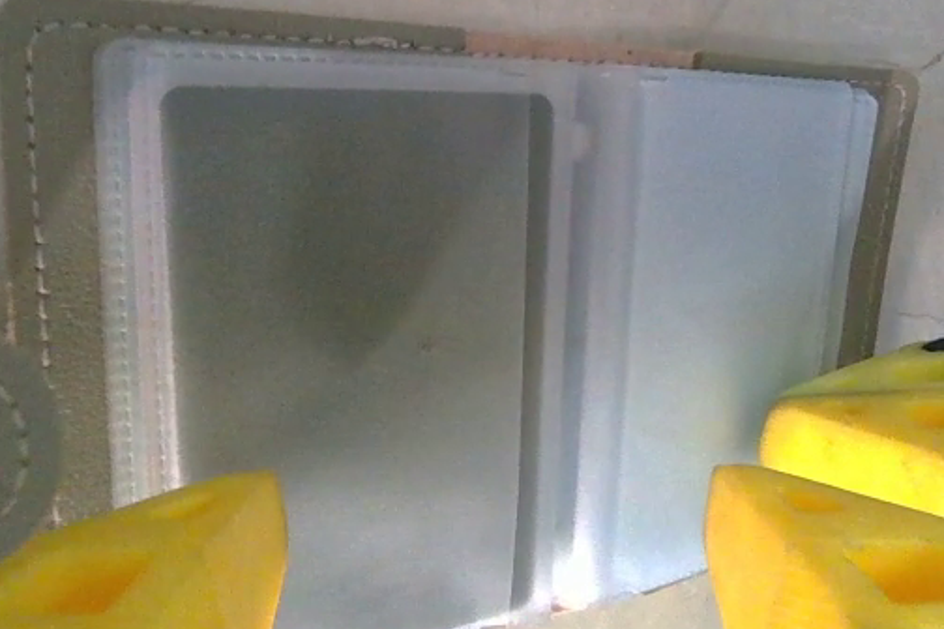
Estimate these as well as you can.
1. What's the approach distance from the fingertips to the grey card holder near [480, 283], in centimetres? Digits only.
3.2
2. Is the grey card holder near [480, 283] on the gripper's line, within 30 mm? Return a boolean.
true
